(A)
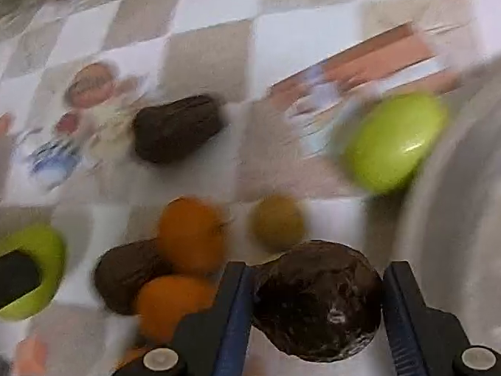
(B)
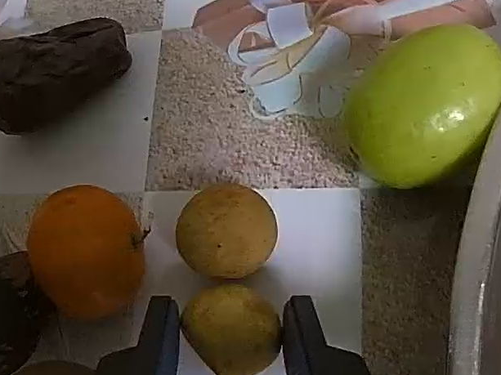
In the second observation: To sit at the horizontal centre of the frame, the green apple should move left.
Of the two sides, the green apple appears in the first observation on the right.
